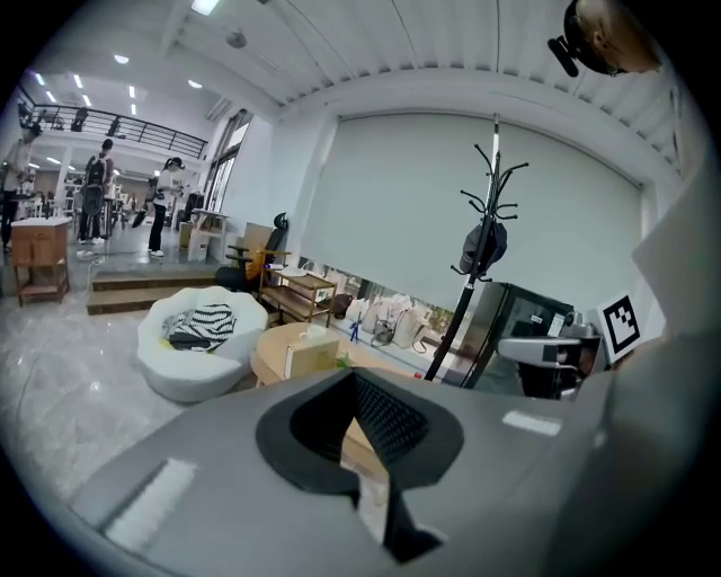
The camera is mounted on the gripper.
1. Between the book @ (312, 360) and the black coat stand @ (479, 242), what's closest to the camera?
The book.
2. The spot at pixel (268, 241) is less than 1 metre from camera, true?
Nope.
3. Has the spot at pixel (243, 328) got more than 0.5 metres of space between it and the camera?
Yep.
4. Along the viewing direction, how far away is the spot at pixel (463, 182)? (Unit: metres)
1.14 metres.
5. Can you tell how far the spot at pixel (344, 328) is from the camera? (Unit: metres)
1.47 metres.
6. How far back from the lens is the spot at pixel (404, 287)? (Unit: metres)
1.42 metres.
